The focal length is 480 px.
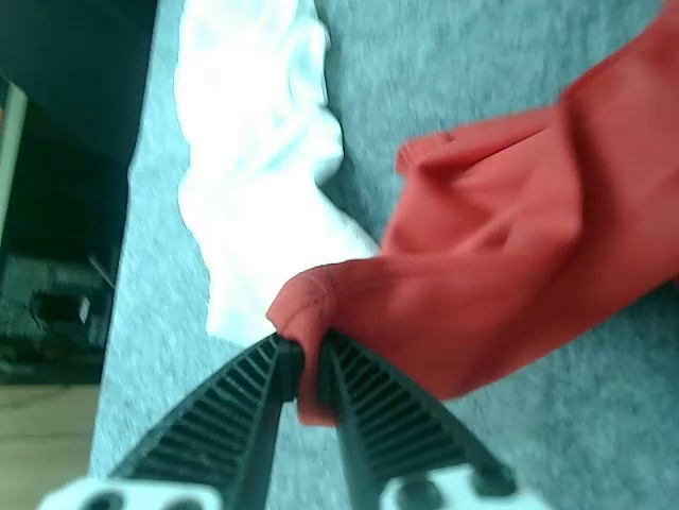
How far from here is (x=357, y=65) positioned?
0.872 feet

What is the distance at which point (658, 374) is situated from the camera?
0.493ft

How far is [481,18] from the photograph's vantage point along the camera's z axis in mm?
216

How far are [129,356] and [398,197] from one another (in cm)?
27.7

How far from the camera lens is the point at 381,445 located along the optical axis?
87 millimetres

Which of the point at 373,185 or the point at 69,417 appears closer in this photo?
the point at 373,185

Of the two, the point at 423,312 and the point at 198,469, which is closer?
the point at 198,469

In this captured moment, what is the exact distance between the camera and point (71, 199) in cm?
116.9

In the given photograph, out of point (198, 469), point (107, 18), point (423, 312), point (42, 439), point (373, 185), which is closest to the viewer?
point (198, 469)

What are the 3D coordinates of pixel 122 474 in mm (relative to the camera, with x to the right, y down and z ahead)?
(-36, 36, 80)

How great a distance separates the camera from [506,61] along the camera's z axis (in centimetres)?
20.4

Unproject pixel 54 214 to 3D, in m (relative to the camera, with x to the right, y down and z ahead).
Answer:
(-0.688, -0.102, 1.168)

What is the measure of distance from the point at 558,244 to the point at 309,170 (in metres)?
0.135

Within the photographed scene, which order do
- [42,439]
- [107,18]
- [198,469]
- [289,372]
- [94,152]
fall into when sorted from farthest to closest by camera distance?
1. [42,439]
2. [94,152]
3. [107,18]
4. [289,372]
5. [198,469]

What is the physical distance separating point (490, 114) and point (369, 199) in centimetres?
7.0

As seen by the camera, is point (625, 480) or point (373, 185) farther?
point (373, 185)

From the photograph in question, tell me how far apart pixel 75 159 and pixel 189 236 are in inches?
32.41

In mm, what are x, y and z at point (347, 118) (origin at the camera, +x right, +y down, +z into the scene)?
(5, -76, 264)

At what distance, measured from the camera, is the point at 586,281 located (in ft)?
0.462

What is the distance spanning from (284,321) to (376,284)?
2.8 cm

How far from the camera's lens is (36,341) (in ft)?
4.510

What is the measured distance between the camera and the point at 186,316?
1.124ft
